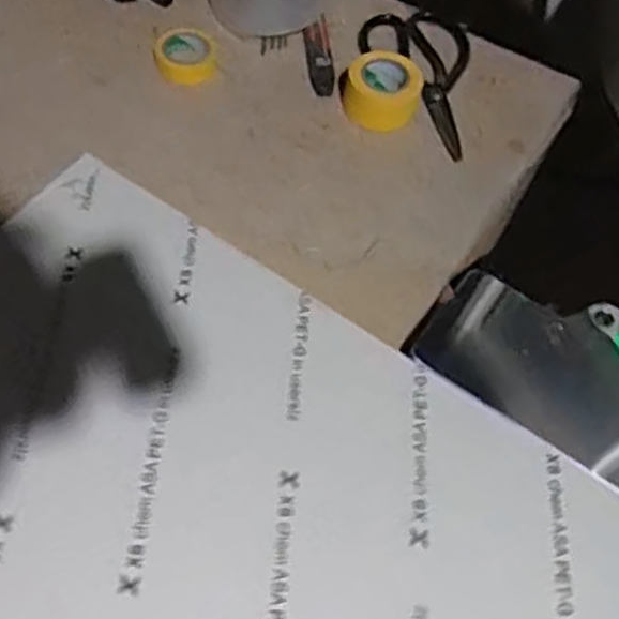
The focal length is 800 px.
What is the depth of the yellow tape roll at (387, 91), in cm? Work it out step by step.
Edge pixels: (340, 89), (422, 89)
Actual span ≈ 7.4 cm
Span in pixels = 422 - 340 = 82 px
Depth = focal length × actual span / span in pixels = 800 × 7.4 / 82 = 72.2 cm
